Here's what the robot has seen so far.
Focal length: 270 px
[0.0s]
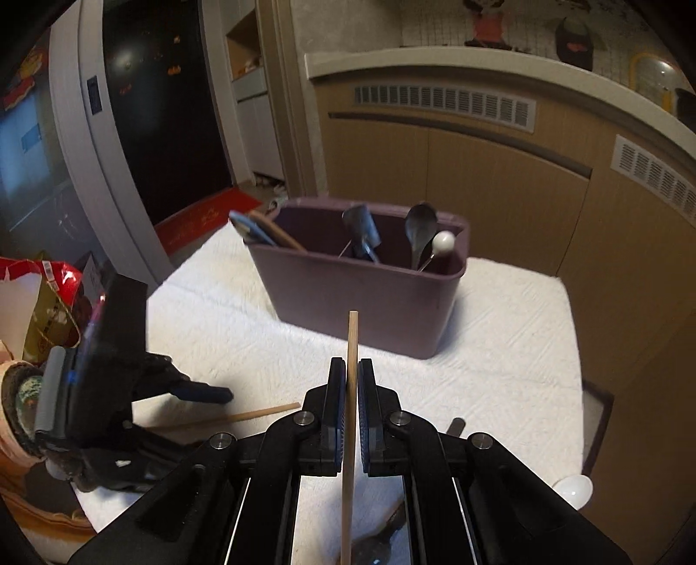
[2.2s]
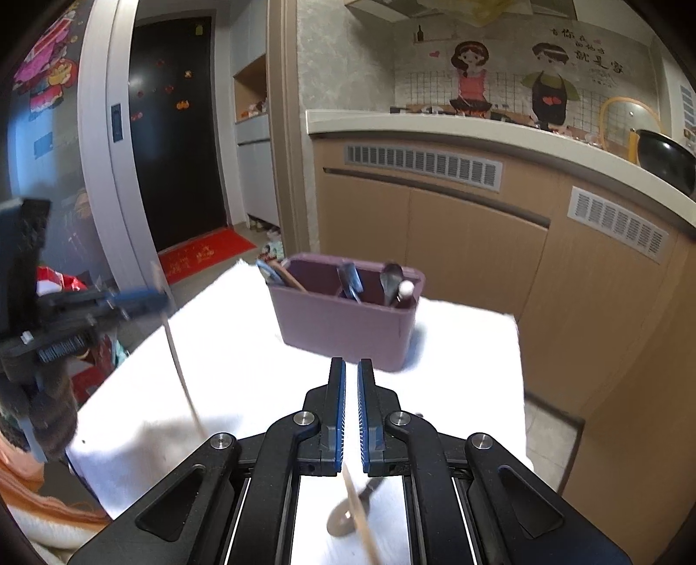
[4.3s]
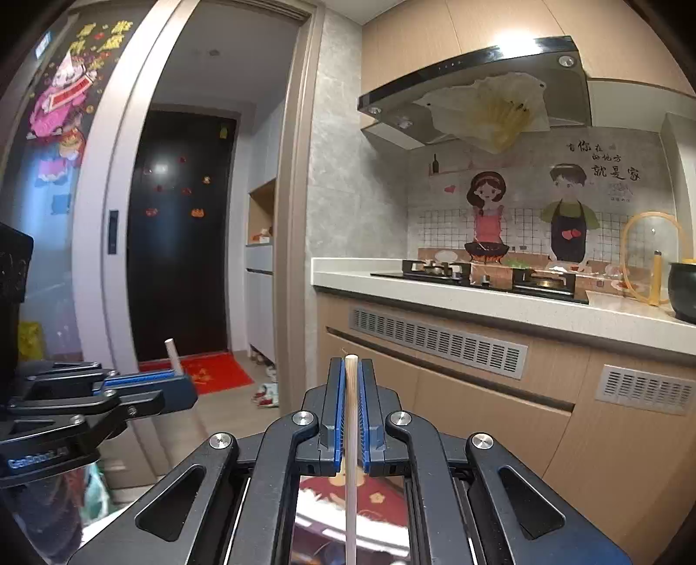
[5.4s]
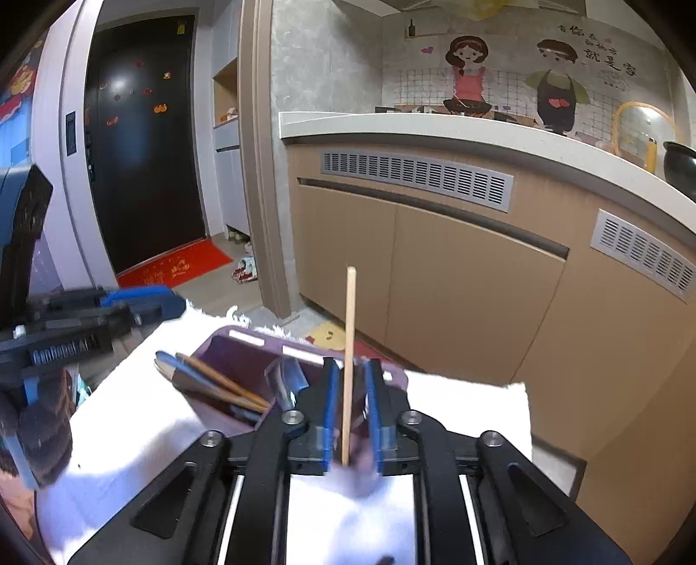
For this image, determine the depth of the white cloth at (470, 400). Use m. 0.282 meters.
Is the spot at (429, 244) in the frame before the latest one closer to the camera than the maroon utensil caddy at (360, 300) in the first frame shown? No.
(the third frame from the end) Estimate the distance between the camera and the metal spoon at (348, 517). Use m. 0.183 meters.
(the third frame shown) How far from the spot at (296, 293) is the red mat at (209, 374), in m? 1.326 meters.
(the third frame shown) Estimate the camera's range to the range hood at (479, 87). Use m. 0.622 meters.
